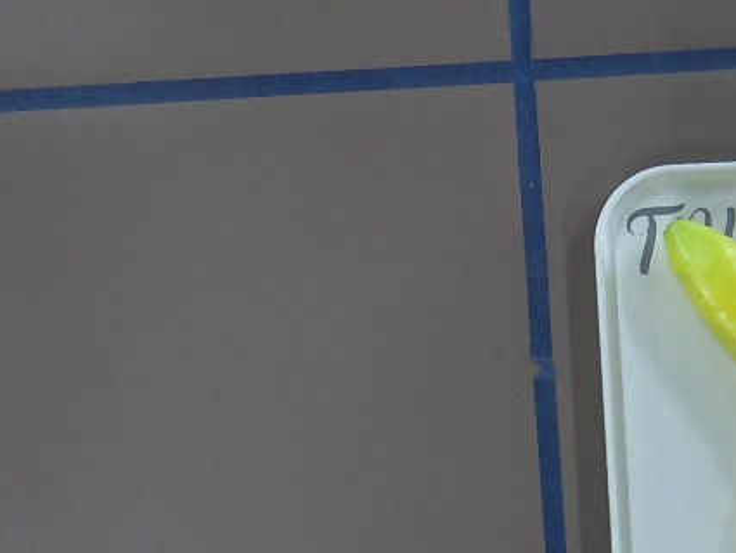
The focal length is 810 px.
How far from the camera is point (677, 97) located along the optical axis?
359 millimetres

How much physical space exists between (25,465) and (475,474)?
0.677 ft

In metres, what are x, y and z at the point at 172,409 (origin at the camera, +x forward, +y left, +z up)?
(0.378, 0.089, -0.061)

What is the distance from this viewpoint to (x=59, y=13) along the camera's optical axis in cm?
37.7

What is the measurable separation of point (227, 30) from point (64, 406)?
0.186 meters

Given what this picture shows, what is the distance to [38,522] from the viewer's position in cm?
38.4

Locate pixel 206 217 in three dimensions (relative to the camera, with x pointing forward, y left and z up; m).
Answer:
(0.375, 0.073, 0.027)

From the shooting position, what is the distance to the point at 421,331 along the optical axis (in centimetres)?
37.0

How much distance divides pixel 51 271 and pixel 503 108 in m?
0.219

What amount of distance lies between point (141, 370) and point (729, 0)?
31.8cm

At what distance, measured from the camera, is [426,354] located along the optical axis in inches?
14.55

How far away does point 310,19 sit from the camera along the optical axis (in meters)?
0.369

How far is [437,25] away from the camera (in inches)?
14.39

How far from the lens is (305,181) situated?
0.372 metres

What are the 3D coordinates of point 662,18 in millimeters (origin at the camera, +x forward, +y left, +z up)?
(358, -134, 118)

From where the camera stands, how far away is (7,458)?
0.384 meters

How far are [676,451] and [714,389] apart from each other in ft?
0.111

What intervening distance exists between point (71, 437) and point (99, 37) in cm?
18.2
